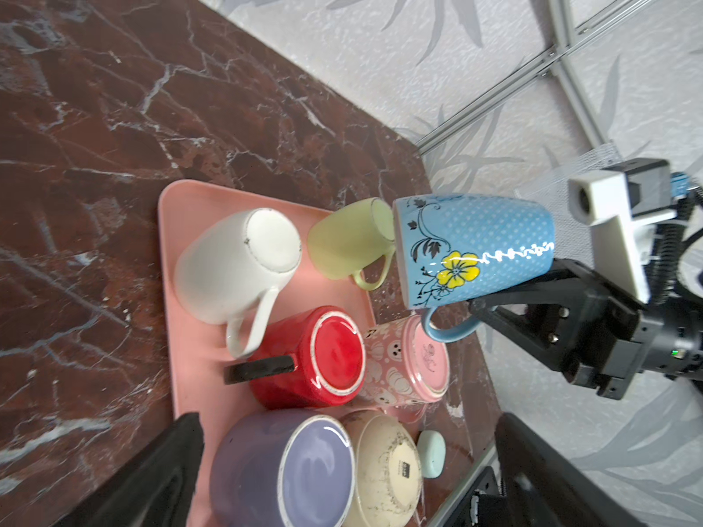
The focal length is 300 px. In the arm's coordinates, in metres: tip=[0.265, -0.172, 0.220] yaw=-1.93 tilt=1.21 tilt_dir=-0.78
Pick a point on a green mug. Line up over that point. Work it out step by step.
Green mug: at (352, 247)
Spot straight below the gripper: (138, 452)
Gap right in the image ≈ 0.145 m
Gap up in the image ≈ 0.204 m
Image right, in the arm's axes = (cos(yaw), sin(yaw)) = (cos(-1.93), sin(-1.93)) = (-0.352, -0.936)
Image up, in the arm's axes = (-sin(yaw), cos(yaw)) = (0.936, -0.352)
Move = gap right × image right + gap up × image up = 0.145 × (-0.352, -0.936) + 0.204 × (0.936, -0.352) = (0.140, -0.208) m
Target = tip + move = (0.265, -0.172) + (0.140, -0.208) = (0.405, -0.380) m
Distance to move = √(0.140² + (-0.208)²) = 0.251 m
Lined up before the move (within 0.02 m)? 0.251 ≥ 0.02, so no
